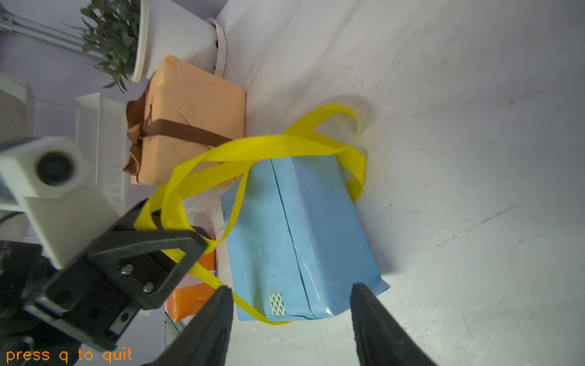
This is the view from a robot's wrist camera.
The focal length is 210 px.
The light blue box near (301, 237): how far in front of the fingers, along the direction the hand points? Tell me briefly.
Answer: About 0.061 meters, forward only.
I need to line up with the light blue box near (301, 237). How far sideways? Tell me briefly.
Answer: 0.008 meters to the right, roughly.
